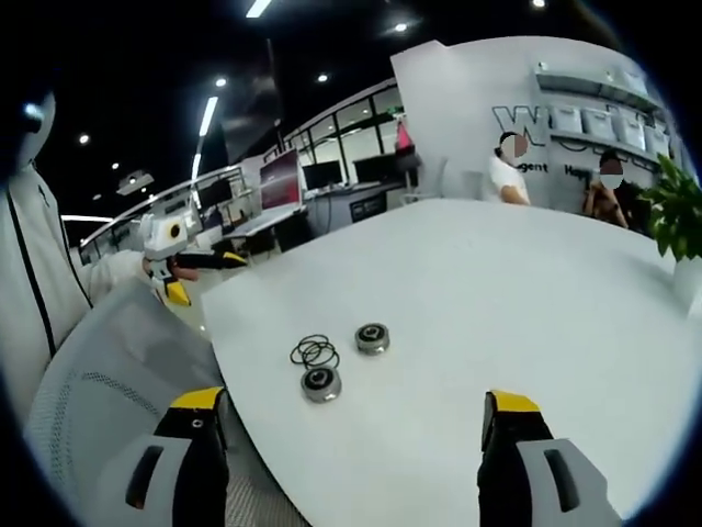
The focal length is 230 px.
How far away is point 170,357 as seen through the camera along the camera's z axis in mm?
246

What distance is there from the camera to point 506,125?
1615 mm

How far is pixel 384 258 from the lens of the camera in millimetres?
527

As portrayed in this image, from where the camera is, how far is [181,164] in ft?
10.60

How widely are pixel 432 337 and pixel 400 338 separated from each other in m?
0.04

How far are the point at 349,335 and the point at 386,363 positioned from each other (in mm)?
76

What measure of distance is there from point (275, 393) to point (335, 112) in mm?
4406

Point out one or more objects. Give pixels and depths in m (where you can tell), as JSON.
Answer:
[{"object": "rings", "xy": [315, 351]}, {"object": "wheels", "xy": [320, 382], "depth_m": 0.218}]

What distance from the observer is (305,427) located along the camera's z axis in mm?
189

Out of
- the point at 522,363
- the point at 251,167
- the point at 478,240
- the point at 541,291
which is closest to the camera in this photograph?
the point at 522,363

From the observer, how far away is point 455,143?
1.84 metres

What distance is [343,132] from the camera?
3.52 meters

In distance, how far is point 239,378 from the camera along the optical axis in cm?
26.0

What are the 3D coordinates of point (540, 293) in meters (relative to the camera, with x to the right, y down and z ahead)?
(0.300, 0.024, 0.284)

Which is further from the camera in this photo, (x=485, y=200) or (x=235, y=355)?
(x=485, y=200)

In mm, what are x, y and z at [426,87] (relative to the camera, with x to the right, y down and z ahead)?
(742, -1965, 1687)

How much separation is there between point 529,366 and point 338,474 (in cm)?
22.0

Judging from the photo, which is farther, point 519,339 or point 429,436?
point 519,339
